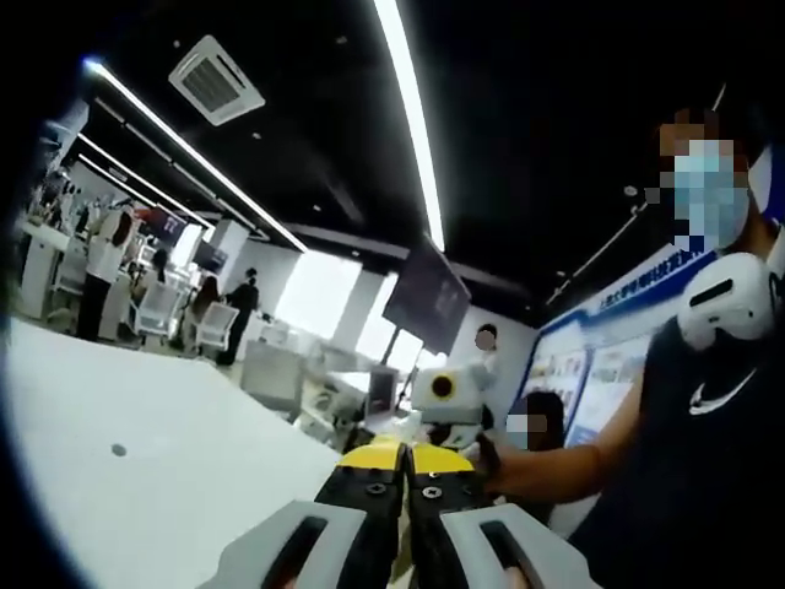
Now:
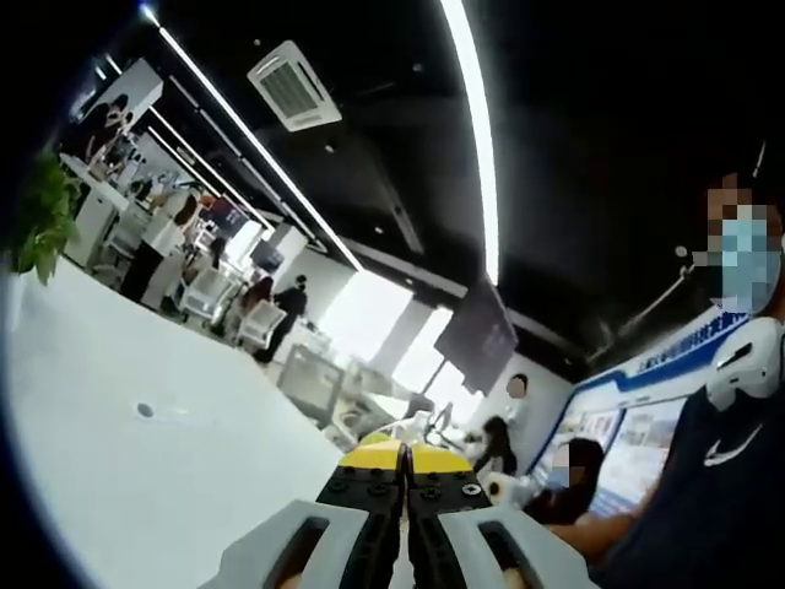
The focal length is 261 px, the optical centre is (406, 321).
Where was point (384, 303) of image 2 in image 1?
[335, 279]
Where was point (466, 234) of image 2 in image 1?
[404, 197]
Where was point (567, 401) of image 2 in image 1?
[533, 346]
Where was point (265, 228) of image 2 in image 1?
[205, 229]
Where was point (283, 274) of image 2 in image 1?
[230, 271]
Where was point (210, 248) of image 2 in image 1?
[153, 262]
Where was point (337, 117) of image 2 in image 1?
[261, 102]
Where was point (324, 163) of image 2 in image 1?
[254, 151]
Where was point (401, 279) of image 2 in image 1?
[347, 252]
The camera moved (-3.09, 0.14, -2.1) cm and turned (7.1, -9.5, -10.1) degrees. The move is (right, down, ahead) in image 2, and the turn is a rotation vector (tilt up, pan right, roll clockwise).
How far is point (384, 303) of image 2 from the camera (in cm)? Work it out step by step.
In image 1: (335, 279)
Lens distortion: small
Without the rotation = (335, 279) rotated by (-7.1, 9.5, 10.1) degrees = (386, 305)
Disparity in x = 386 − 384 = 2 px, too small to triangulate
Estimated depth ≈ 556.7 cm
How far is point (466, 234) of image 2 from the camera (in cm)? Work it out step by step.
In image 1: (404, 197)
Lens distortion: too large to triangulate
Estimated depth ≈ 314.9 cm
